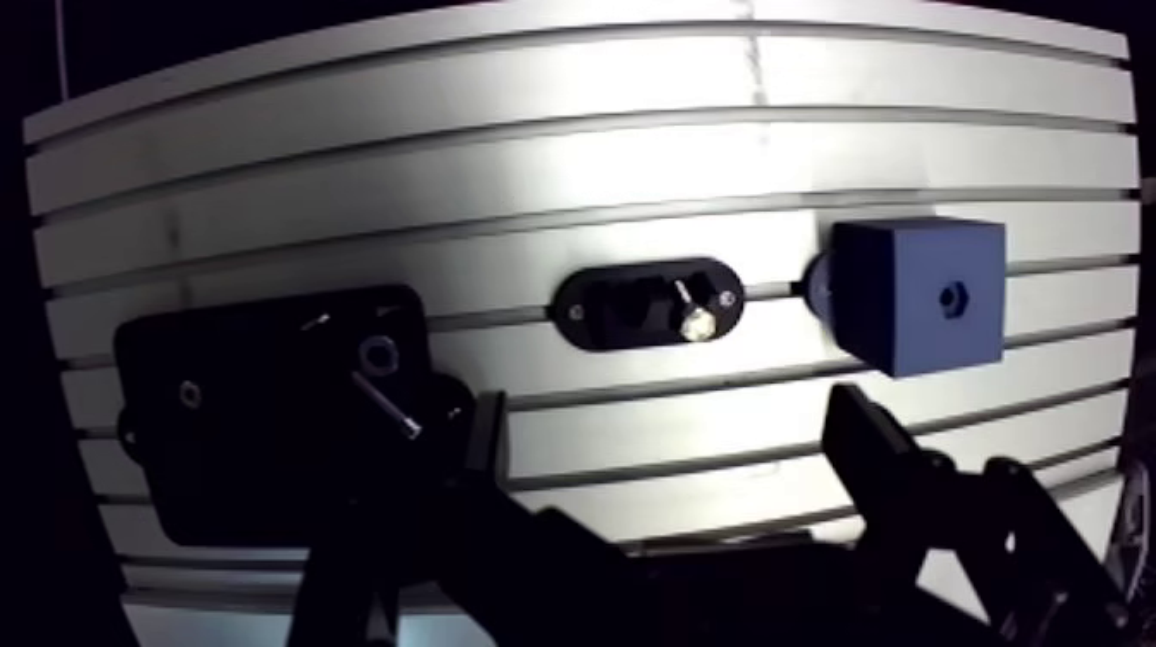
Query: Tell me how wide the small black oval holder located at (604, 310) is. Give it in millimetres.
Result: approximately 45 mm
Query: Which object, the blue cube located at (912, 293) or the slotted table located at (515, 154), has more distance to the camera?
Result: the slotted table
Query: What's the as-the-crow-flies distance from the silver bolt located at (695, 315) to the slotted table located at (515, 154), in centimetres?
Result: approximately 12.6 cm
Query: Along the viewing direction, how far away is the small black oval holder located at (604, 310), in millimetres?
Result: approximately 340 mm
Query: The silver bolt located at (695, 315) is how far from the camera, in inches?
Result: approximately 12.1 in
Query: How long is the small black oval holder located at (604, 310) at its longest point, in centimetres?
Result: approximately 10.8 cm
